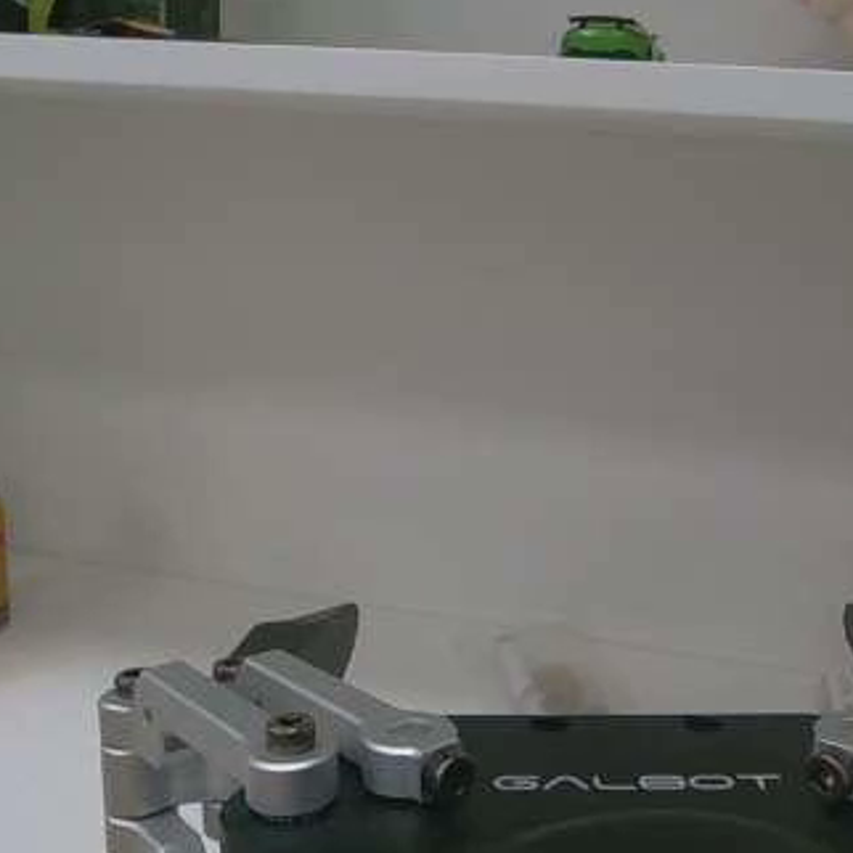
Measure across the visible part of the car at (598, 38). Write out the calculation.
Actual span ≈ 3.9 cm
Opposite edges: (562, 38), (655, 38)
Span in pixels = 655 − 562 = 93 px
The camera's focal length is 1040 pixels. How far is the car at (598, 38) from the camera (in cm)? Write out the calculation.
Distance from the camera = focal length × actual span / span in pixels = 1040 × 3.9 / 93 = 43.6 cm
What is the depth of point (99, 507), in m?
0.74
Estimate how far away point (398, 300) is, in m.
0.67
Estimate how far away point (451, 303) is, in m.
0.66
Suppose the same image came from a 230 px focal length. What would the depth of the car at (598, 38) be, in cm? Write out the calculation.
Distance from the camera = focal length × actual span / span in pixels = 230 × 3.9 / 93 = 9.6 cm
